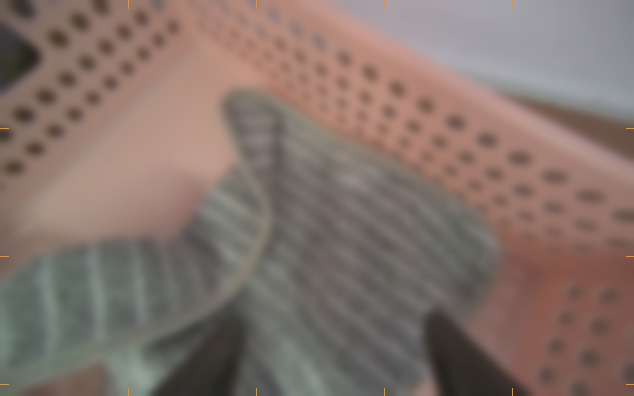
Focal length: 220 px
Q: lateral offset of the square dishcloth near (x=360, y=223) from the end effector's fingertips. Right 2.1 centimeters.
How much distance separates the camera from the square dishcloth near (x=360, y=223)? Approx. 13.4 centimeters.
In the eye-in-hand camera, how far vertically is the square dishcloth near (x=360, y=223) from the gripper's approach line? Up 1.6 centimeters.
